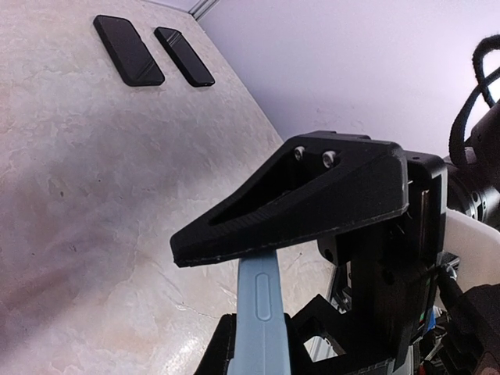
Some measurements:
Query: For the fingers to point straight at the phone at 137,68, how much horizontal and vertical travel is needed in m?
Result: 0.160 left, 0.088 up
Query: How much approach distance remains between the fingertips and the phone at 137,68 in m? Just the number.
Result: 0.322
